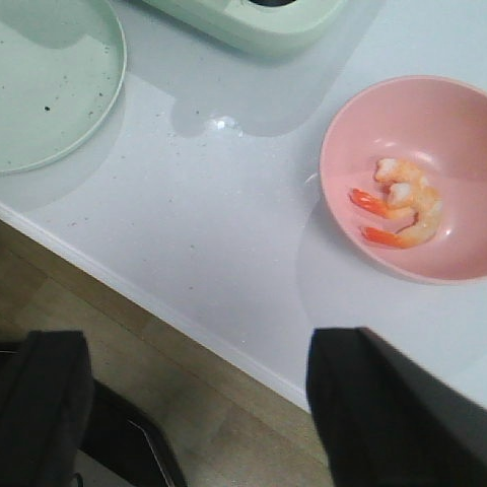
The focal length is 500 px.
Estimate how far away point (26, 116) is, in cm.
37.4
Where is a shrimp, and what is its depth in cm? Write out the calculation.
Location: (412, 198)
Endpoints: (383, 160), (411, 245)
Apparent size = √((411 − 383)² + (245 − 160)²) = 89 px
Real size ≈ 6.2 cm
Depth = focal length × real size / apparent size = 500 × 6.2 / 89 = 34.8 cm
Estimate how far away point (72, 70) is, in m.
0.386
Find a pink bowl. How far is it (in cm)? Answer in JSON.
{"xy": [437, 122], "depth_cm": 33.5}
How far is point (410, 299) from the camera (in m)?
0.334
